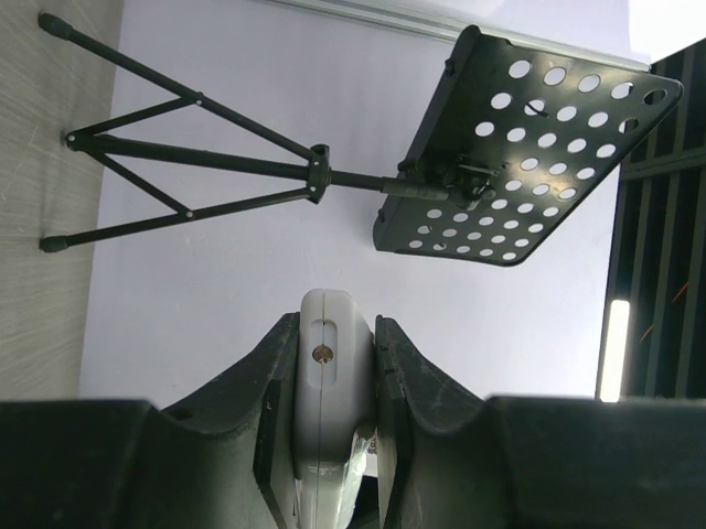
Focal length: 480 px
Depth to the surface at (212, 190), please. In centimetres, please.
approx. 76.2 centimetres
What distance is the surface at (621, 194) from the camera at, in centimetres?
approx. 247.7 centimetres
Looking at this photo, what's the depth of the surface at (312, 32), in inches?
approx. 31.5 inches
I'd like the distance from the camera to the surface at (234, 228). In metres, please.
approx. 0.773 metres
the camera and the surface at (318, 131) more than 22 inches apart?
yes
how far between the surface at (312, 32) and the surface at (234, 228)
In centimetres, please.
approx. 35.7 centimetres
